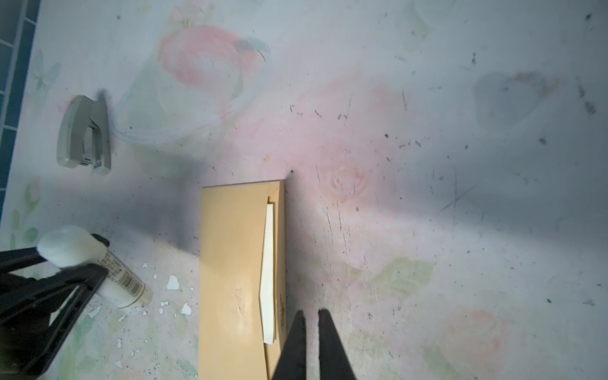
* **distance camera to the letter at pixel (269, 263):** 22.2cm.
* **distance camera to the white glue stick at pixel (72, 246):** 13.9cm.
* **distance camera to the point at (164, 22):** 30.1cm.
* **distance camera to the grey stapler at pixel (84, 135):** 30.0cm.
